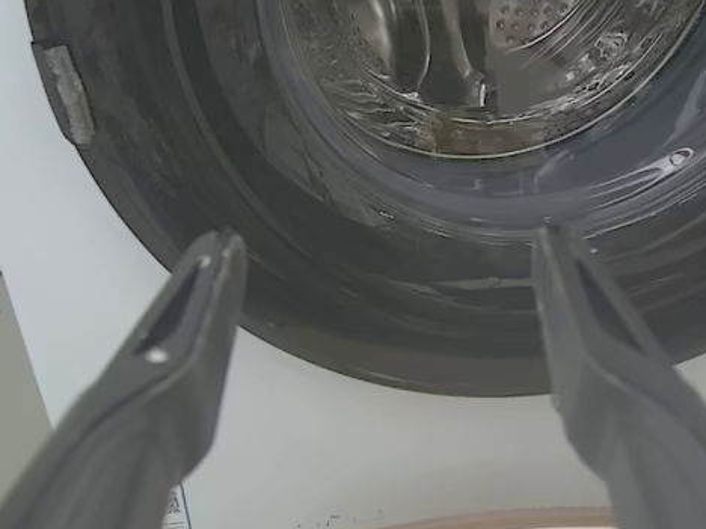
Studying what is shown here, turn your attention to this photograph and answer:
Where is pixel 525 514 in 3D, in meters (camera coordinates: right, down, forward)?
(0.119, 0.171, 0.514)

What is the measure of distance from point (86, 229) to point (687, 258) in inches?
14.08

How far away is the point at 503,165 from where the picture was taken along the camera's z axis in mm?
469

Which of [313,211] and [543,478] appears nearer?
[313,211]

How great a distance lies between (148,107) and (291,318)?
14.6cm

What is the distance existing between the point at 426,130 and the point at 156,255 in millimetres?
176

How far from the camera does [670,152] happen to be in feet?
1.466

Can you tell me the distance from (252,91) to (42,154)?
117 millimetres

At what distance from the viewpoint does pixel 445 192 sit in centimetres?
45.2

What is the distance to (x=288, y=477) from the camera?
1.903ft

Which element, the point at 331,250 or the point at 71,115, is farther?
the point at 331,250

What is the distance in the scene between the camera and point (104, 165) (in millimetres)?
369

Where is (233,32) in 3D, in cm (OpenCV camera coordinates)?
(-5.9, -11.4, 35.8)

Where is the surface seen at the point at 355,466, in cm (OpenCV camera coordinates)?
(0.2, 15.4, 58.2)

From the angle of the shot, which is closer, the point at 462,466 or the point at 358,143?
the point at 358,143

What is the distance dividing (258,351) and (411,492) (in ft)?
0.665

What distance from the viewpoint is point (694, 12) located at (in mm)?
426

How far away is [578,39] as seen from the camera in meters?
0.441

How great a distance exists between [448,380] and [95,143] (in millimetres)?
254

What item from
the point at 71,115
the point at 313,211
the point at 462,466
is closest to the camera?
the point at 71,115

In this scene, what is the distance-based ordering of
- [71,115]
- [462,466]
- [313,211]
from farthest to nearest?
[462,466], [313,211], [71,115]

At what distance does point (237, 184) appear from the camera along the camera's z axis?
391 mm

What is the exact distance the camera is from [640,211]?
0.450 meters
